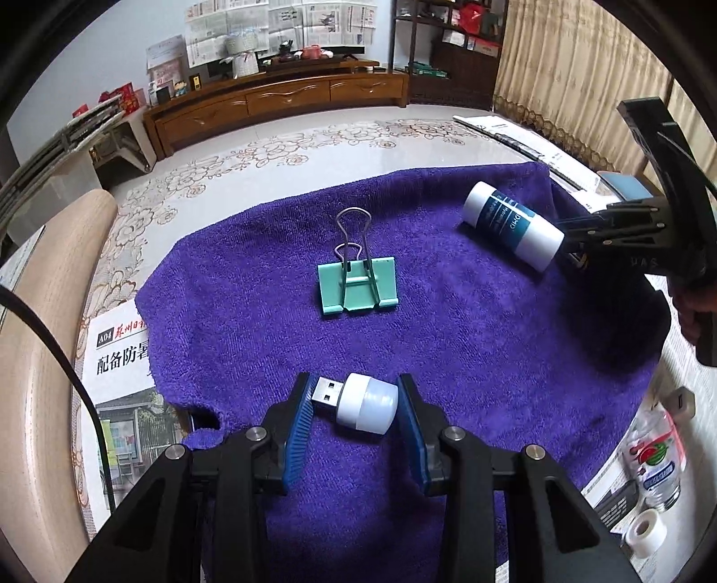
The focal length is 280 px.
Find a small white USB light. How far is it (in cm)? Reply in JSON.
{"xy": [364, 402], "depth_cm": 10.1}
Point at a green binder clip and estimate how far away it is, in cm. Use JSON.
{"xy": [362, 284], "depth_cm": 14.5}
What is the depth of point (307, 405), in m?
0.10
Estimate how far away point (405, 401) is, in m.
0.10
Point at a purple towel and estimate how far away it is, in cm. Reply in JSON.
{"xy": [524, 357], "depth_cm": 13.4}
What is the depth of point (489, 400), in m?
0.12
